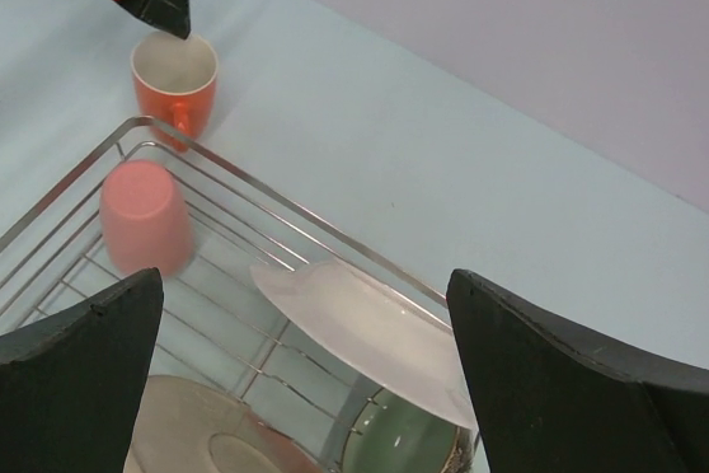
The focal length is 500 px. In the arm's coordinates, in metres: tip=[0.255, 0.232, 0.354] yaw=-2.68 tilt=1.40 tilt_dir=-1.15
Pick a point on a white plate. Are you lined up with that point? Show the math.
White plate: at (346, 310)
Spot straight below the gripper: (243, 417)
Error right in the image ≈ 0.055 m
Error up in the image ≈ 0.050 m
Image right, in the arm's axes = (cos(yaw), sin(yaw)) = (cos(-2.68), sin(-2.68)) = (-0.895, -0.445)
Image up, in the arm's axes = (-sin(yaw), cos(yaw)) = (0.445, -0.895)
Move = error right × image right + error up × image up = 0.055 × (-0.895, -0.445) + 0.050 × (0.445, -0.895) = (-0.027, -0.069) m
Target = tip + move = (0.255, 0.232) + (-0.027, -0.069) = (0.228, 0.163) m
Distance to move = √((-0.027)² + (-0.069)²) = 0.074 m
Lined up (within 0.02 m)? 0.074 ≥ 0.02, so no
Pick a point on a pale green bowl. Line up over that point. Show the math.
Pale green bowl: at (408, 463)
Spot straight below the gripper: (243, 417)
Error right in the image ≈ 0.126 m
Error up in the image ≈ -0.032 m
Image right, in the arm's axes = (cos(yaw), sin(yaw)) = (cos(-2.68), sin(-2.68)) = (-0.895, -0.445)
Image up, in the arm's axes = (-sin(yaw), cos(yaw)) = (0.445, -0.895)
Move = error right × image right + error up × image up = 0.126 × (-0.895, -0.445) + (-0.032) × (0.445, -0.895) = (-0.127, -0.027) m
Target = tip + move = (0.255, 0.232) + (-0.127, -0.027) = (0.128, 0.205) m
Distance to move = √((-0.127)² + (-0.027)²) = 0.130 m
Lined up to begin with (within 0.02 m)? 0.130 ≥ 0.02, so no
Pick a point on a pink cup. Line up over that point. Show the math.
Pink cup: at (142, 209)
Spot straight below the gripper: (243, 417)
Error right in the image ≈ -0.087 m
Error up in the image ≈ 0.136 m
Image right, in the arm's axes = (cos(yaw), sin(yaw)) = (cos(-2.68), sin(-2.68)) = (-0.895, -0.445)
Image up, in the arm's axes = (-sin(yaw), cos(yaw)) = (0.445, -0.895)
Move = error right × image right + error up × image up = -0.087 × (-0.895, -0.445) + 0.136 × (0.445, -0.895) = (0.138, -0.083) m
Target = tip + move = (0.255, 0.232) + (0.138, -0.083) = (0.393, 0.149) m
Distance to move = √(0.138² + (-0.083)²) = 0.161 m
Lined up to begin with (within 0.02 m)? 0.161 ≥ 0.02, so no
